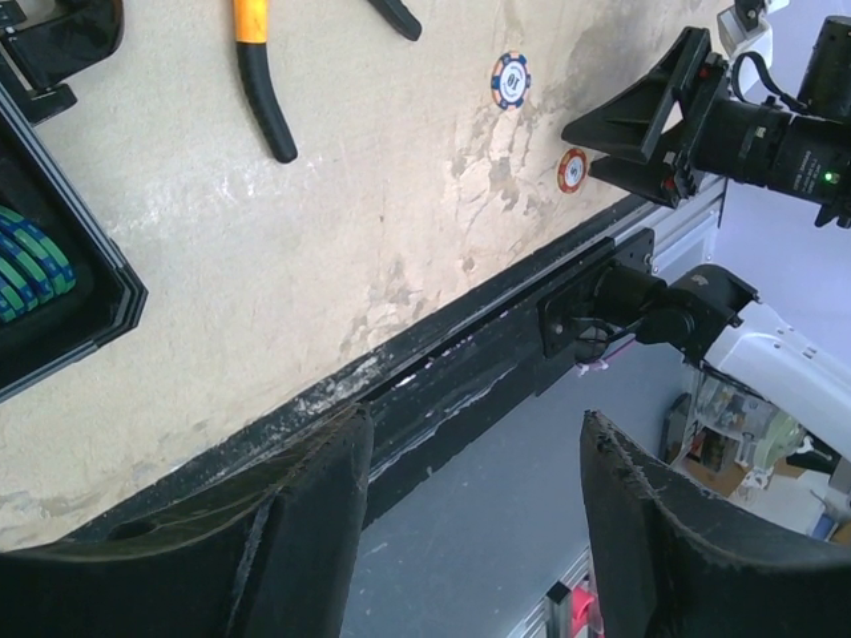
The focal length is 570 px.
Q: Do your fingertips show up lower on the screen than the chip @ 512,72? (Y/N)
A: Y.
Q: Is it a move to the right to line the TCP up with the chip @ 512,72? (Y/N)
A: Y.
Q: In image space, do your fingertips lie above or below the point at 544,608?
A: Above.
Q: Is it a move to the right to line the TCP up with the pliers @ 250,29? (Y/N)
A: N.
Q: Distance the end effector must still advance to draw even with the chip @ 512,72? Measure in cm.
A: Approx. 33.1cm.
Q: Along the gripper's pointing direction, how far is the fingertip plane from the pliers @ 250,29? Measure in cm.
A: Approx. 19.8cm.
